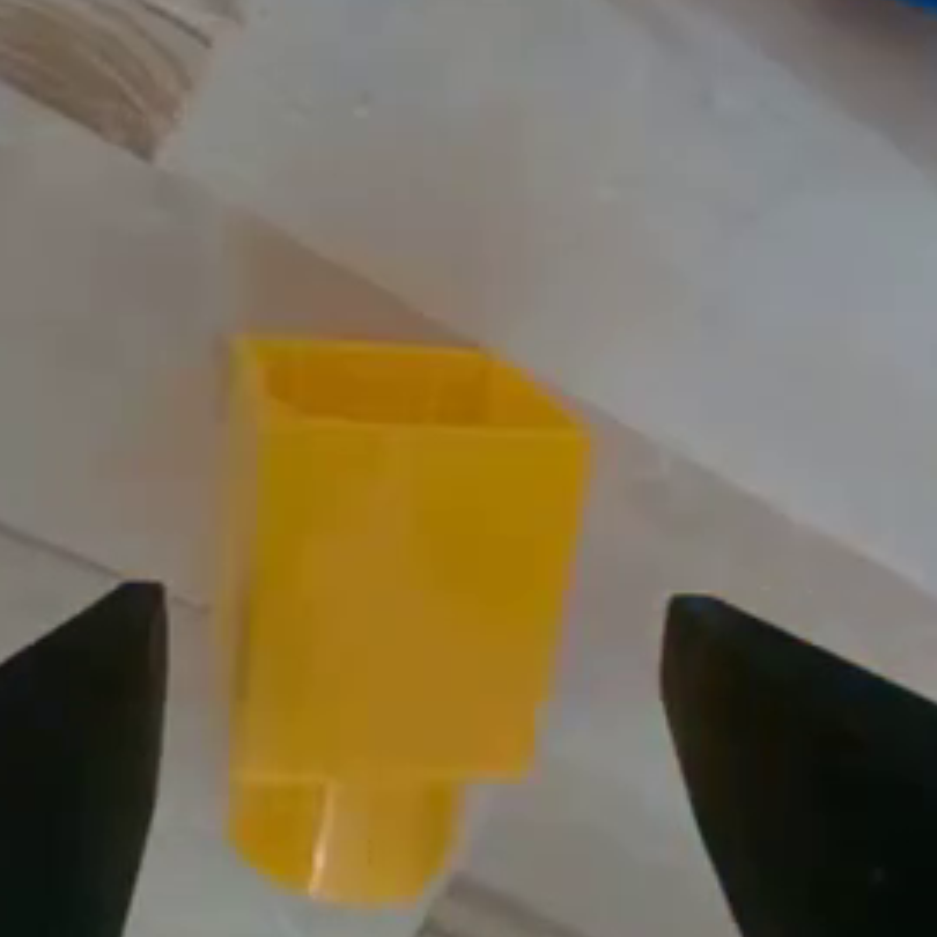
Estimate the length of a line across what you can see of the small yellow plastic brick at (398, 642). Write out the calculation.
Actual size ≈ 6.2 cm
Endpoints: (384, 905), (414, 347)
Size in pixels = √((414 - 384)² + (905 - 347)²) = 559 px
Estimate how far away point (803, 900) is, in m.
0.081
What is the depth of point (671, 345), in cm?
13.6
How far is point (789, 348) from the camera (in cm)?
13.9
